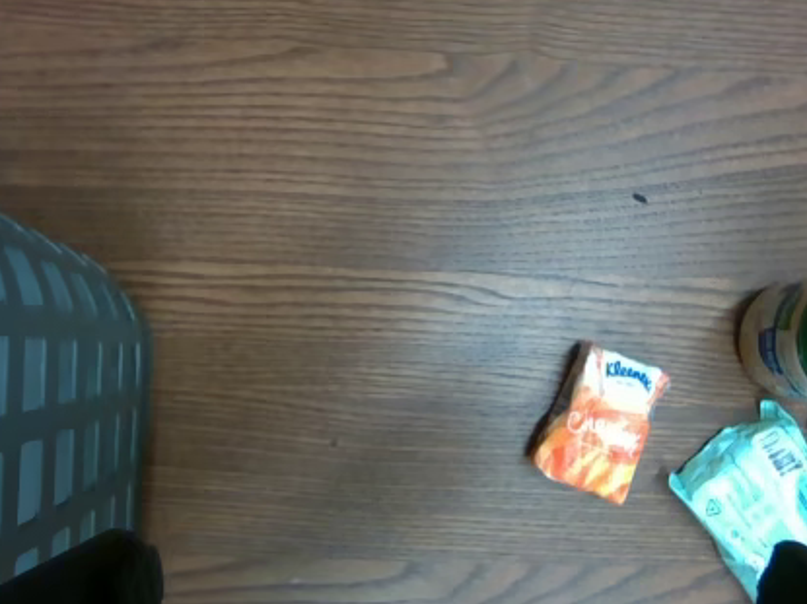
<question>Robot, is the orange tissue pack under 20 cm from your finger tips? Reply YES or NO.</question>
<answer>NO</answer>
